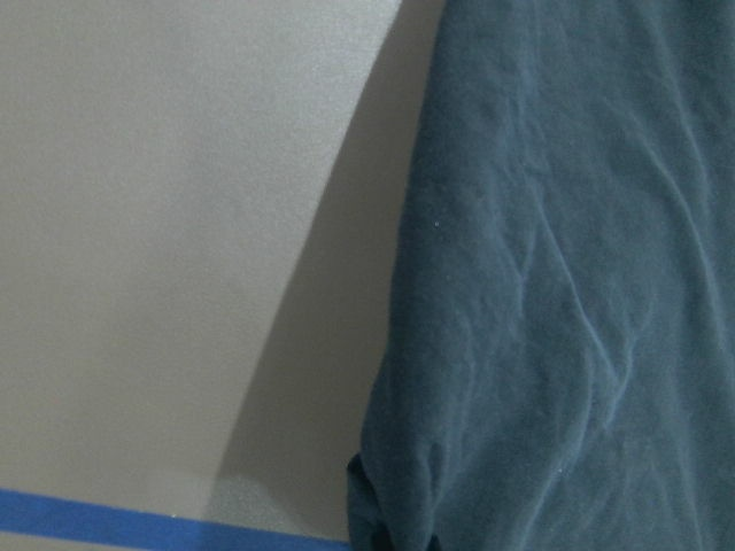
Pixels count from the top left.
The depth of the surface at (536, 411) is 189 mm.
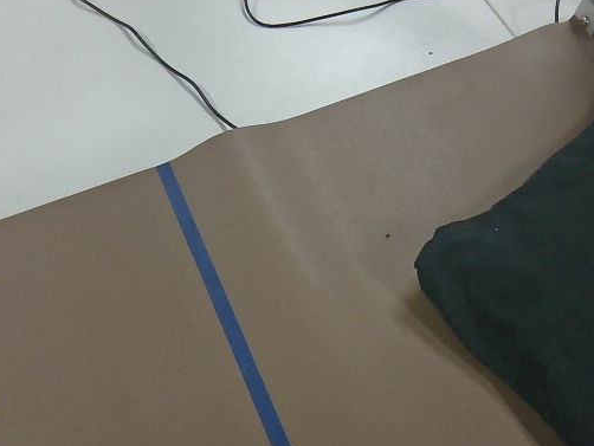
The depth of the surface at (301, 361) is 338 mm.
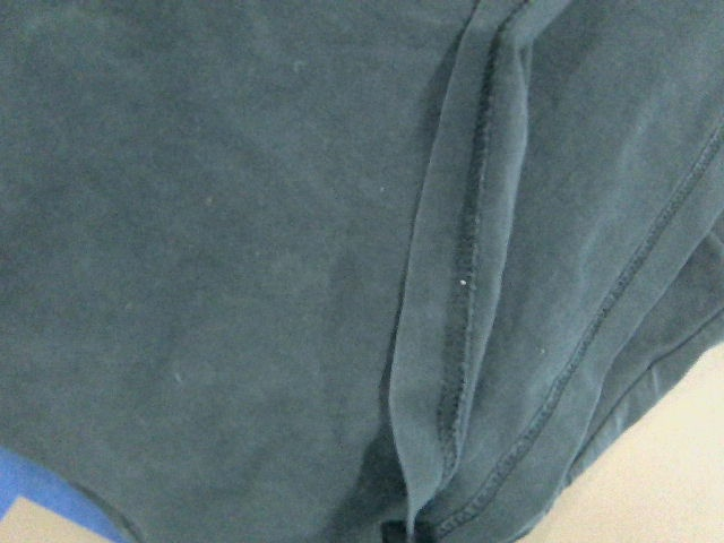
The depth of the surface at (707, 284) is 201 mm.
